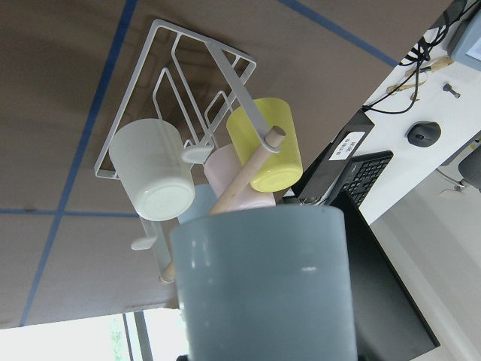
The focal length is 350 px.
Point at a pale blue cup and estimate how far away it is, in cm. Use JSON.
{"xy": [264, 282], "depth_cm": 11.7}
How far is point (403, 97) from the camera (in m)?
0.782
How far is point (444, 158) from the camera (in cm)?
110.5
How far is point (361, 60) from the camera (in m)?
0.504
